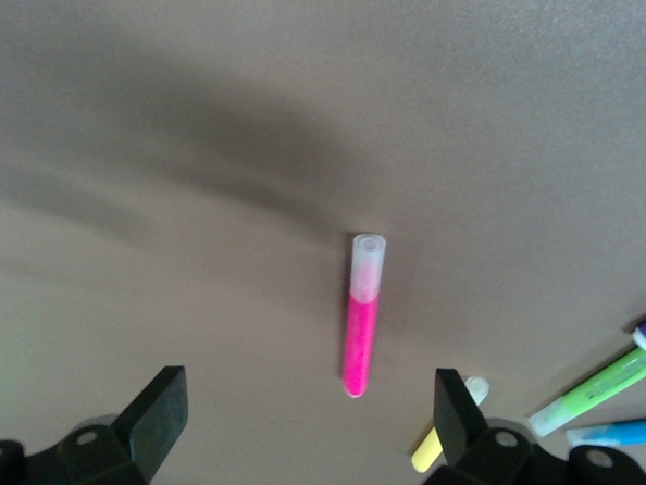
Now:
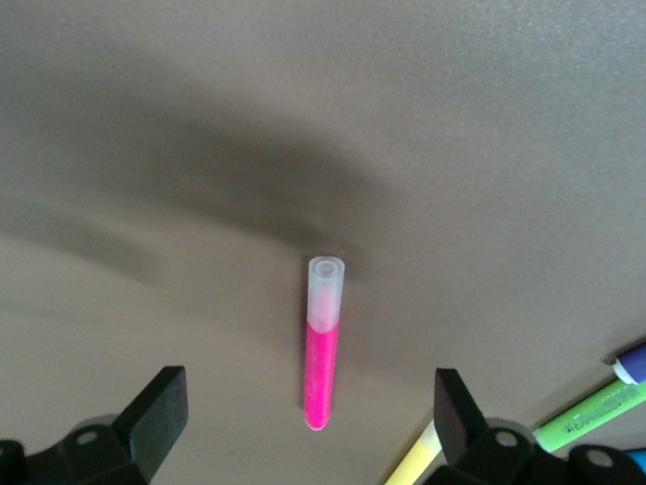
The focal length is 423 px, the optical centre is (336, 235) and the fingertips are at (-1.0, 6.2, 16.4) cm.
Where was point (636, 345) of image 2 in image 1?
out of view
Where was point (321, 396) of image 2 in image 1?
[360, 364]
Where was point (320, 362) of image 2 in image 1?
[360, 332]
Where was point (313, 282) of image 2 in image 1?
[357, 256]
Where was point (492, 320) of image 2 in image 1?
[518, 290]
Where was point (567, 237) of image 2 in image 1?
[588, 212]
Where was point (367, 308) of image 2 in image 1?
[403, 280]
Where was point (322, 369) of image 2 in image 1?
[362, 338]
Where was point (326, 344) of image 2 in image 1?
[367, 314]
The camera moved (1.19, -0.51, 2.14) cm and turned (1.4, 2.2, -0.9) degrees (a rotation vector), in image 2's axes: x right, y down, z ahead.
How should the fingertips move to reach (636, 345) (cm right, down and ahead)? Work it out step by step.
In image 1: out of view, so can't triangulate
Estimated depth ≈ 22.7 cm
Right of the camera ≈ 16.3 cm
Down from the camera ≈ 6.0 cm
From the fingertips = (right, down, depth) − fingertips = (16.3, 6.0, 22.7) − (-1.0, 6.2, 16.4) = (17.3, -0.2, 6.3) cm
Would the fingertips close on that exact spot? no
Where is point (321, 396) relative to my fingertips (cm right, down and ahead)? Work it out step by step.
In image 1: (360, 364)
Lens distortion: small
Without the rotation = (360, 364) rotated by (-1.4, -2.2, 0.9) degrees = (342, 375)
Parallax in x = 342 − 321 = 21 px
Pixels from centre = 342 − 336 = 6 px
Depth = (focal length × move right − pixels from centre × move ahead) ÷ parallax = (423 × 1.19 − 6 × 2.14) ÷ 21 = (503.37 − 12.84) ÷ 21 = 490.53 ÷ 21 = 23.4 cm
Right of the camera = (x − centre x) × depth ÷ focal length = (321 − 336) × 23.4 ÷ 423 = -0.8 cm
Down from the camera = (y − centre y) × depth ÷ focal length = (396 − 235) × 23.4 ÷ 423 = 8.9 cm
From the fingertips = (right, down, depth) − fingertips = (-0.8, 8.9, 23.4) − (-1.0, 6.2, 16.4) = (0.2, 2.7, 7.0) cm
Would the fingertips close on that exact spot? no
